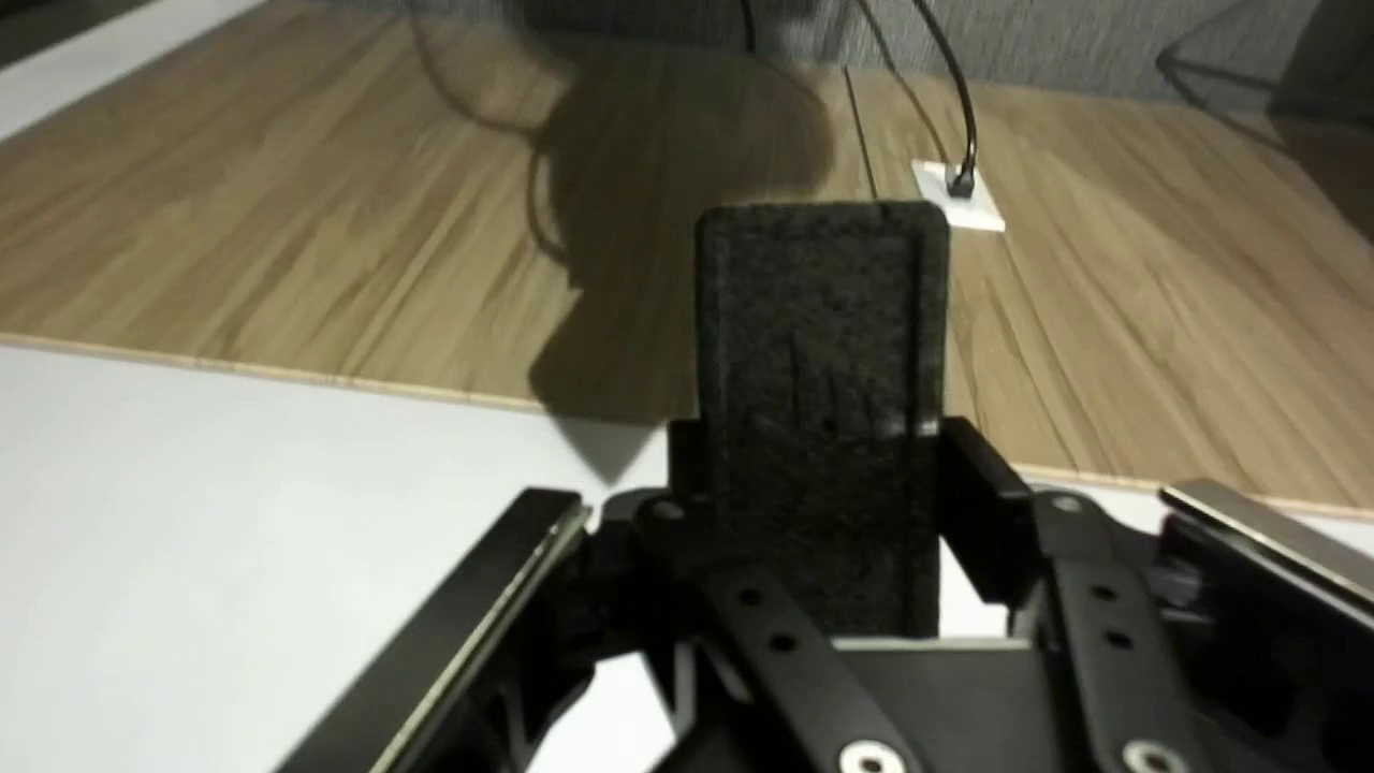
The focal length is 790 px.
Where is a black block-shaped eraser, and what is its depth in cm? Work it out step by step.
Location: (823, 311)
Edge pixels: (699, 415), (938, 418)
Apparent size = √((938 - 699)² + (418 - 415)²) = 239 px
Actual size ≈ 5.0 cm
Distance = focal length · actual size / apparent size = 790 · 5.0 / 239 = 16.5 cm
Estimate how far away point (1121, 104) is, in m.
1.141
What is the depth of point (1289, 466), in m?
0.559
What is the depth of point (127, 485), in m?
0.491
